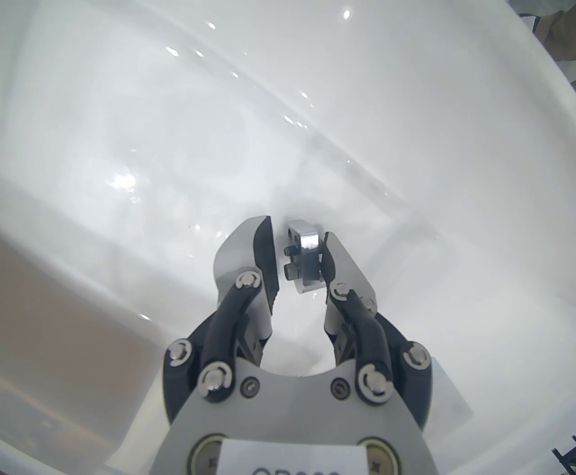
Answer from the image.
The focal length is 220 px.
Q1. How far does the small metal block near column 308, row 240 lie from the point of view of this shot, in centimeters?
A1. 11.4 cm

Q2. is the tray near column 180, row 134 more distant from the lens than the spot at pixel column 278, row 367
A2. No

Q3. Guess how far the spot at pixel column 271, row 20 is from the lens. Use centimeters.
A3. 9.3 cm

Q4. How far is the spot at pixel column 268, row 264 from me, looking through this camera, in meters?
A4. 0.113 m

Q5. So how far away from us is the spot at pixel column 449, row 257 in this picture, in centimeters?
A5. 13.4 cm

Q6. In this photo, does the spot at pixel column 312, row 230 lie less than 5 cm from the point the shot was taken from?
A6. No

